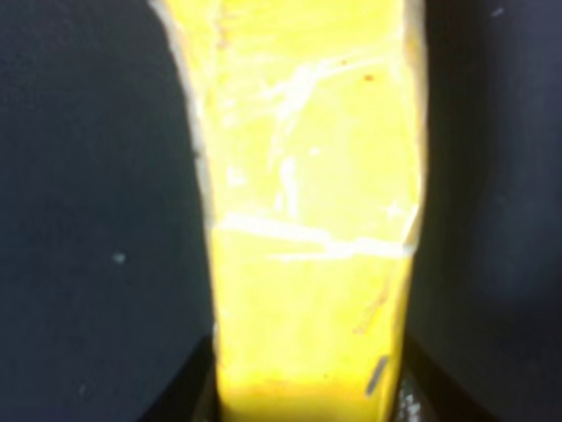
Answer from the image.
**Can you tell how far the spot at pixel (362, 177) is from the camera?**
8.7 cm.

**how far away is the yellow skin at (305, 224) from the camera in this shot**
8.8 cm.

**How far does the camera sit from the spot at pixel (70, 143)?**
13.6 cm.

**Estimate the distance from the camera to the spot at pixel (243, 221).**
8.8 cm.

**Which is the more faraway one, the spot at pixel (228, 106) or the spot at pixel (150, 327)?**
The spot at pixel (150, 327).

**Report the depth value at the spot at pixel (3, 313).**
15.4 cm.

**Camera distance of the spot at pixel (546, 278)?**
14.6 cm.

**Q: distance between the spot at pixel (362, 177) and the spot at pixel (3, 313)?**
11.7 cm.

